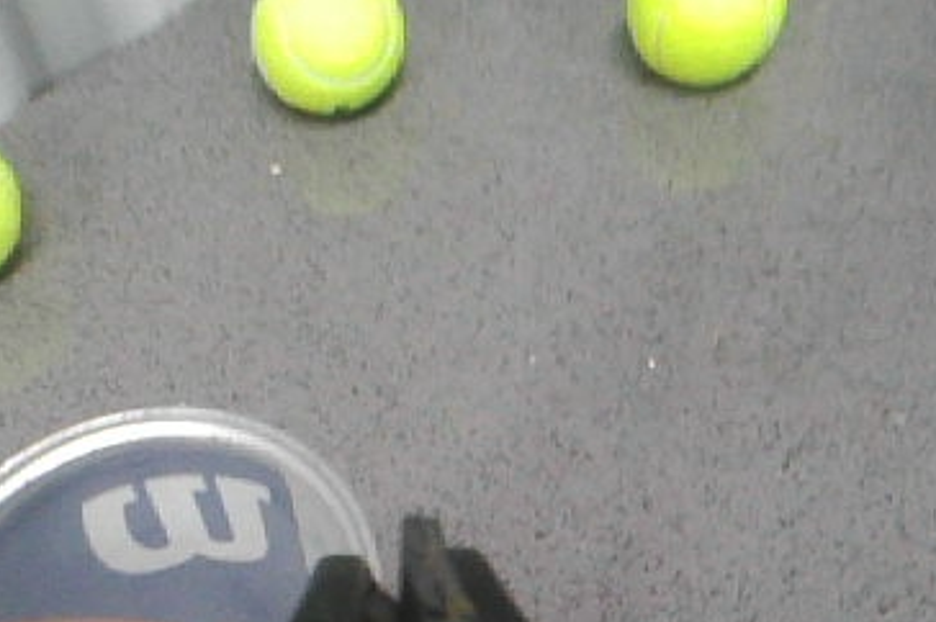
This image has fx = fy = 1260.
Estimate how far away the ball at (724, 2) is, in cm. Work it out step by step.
Physical size: about 6.6 cm
Endpoints: (628, 2), (785, 2)
Size in pixels = 785 - 628 = 157 px
Distance from the camera = focal length * physical size / size in pixels = 1260 * 6.6 / 157 = 53.0 cm
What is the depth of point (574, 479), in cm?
44.6
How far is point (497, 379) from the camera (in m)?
0.479
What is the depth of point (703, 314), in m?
0.486
